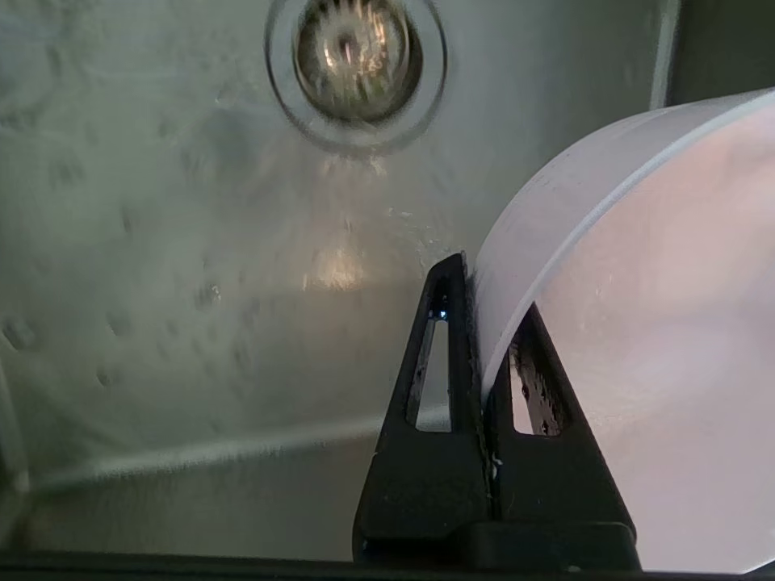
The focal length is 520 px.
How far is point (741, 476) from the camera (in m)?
0.184
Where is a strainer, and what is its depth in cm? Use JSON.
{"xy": [356, 60], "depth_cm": 33.0}
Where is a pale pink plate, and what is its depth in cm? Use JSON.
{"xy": [705, 363], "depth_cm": 19.5}
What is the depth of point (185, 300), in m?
0.340
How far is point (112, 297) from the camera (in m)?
0.326
